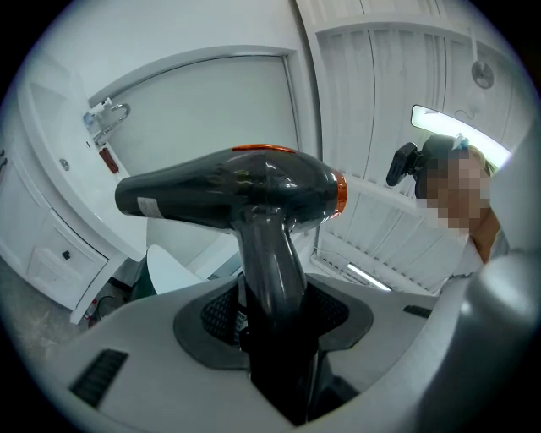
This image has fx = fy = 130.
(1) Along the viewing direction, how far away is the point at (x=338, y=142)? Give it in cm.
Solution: 159.4cm
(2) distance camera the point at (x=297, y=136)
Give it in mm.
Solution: 1635mm
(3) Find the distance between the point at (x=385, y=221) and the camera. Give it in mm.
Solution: 1789mm
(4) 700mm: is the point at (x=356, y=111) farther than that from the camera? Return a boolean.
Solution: true
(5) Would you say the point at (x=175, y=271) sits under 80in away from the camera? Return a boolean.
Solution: true
